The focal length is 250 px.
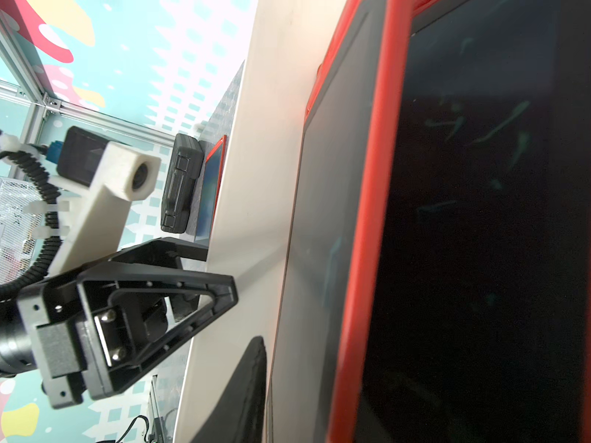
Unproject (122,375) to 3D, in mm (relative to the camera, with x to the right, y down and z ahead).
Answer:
(-97, 80, 140)

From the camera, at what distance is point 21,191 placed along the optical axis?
0.582m

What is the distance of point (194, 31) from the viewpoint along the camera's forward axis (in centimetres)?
47.0

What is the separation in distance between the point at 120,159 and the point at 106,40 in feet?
1.802

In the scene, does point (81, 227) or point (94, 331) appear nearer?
point (94, 331)

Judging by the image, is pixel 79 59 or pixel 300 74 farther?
pixel 79 59

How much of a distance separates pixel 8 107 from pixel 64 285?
91.0 centimetres

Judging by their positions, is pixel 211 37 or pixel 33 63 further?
pixel 33 63

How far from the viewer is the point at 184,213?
0.689 m

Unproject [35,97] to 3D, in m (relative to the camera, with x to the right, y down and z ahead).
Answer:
(-0.706, -0.313, 0.659)

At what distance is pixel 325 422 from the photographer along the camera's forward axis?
6.2 centimetres

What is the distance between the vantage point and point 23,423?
63.5 cm

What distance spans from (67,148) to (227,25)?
1.374 ft

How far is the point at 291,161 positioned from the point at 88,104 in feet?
2.848

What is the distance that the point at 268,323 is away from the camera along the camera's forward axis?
0.607 feet

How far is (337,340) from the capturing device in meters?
0.061

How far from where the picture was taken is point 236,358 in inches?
6.90

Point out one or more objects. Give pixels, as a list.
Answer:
- top writing tablet (484,230)
